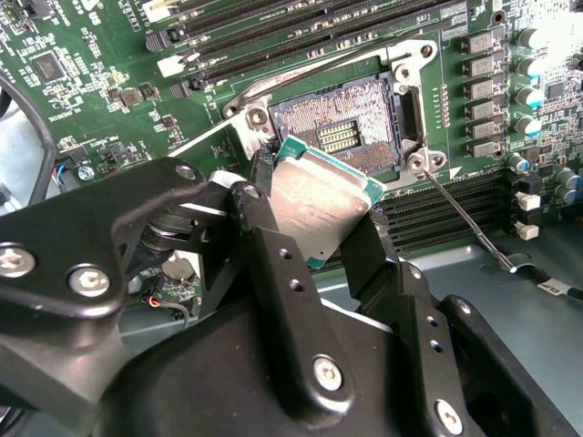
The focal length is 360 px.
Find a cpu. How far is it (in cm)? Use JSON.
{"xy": [313, 197], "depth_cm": 14.2}
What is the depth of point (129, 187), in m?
0.088
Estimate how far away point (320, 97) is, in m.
0.170
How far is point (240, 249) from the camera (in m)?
0.097
